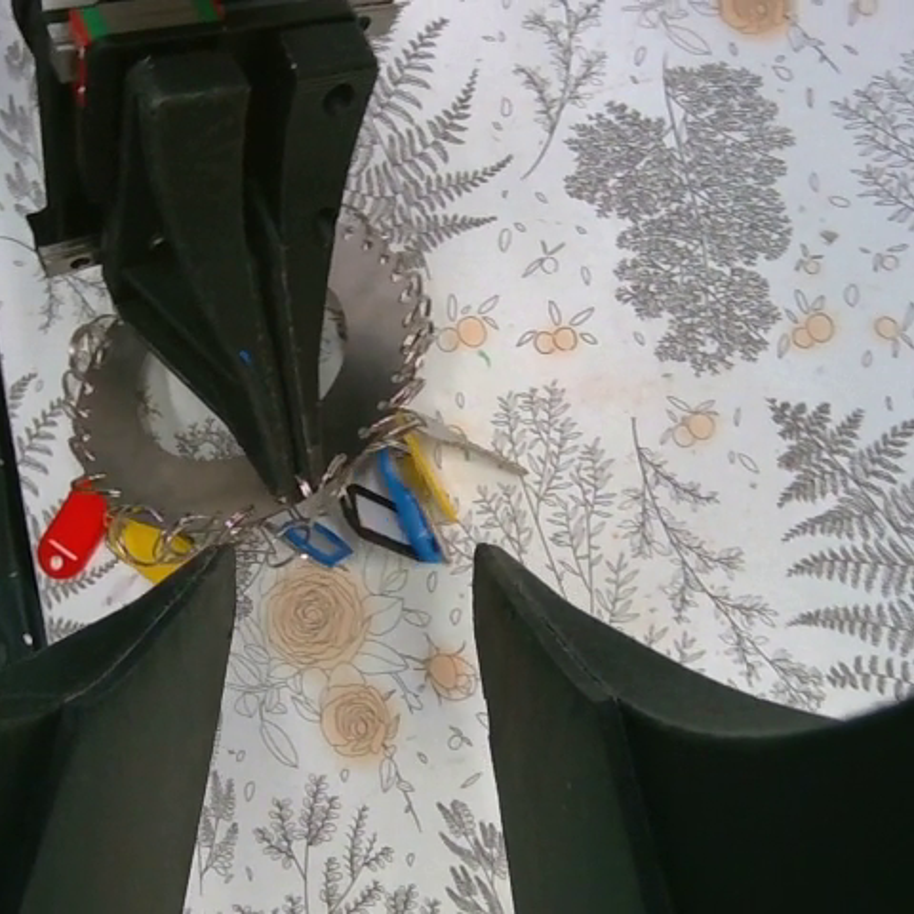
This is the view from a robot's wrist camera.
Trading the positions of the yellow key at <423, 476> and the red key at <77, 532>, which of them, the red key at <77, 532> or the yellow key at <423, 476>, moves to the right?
The red key
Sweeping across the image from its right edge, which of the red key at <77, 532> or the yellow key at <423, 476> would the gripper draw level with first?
The yellow key
